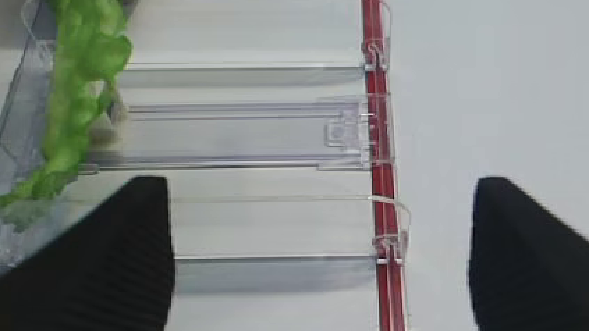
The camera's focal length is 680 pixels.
Does aligning the hand with the red strip involve moving right? Reply YES or NO.

YES

If the gripper moves 7 inches in the direction it points, is it still short of the red strip, or not? Reply YES or NO.

NO

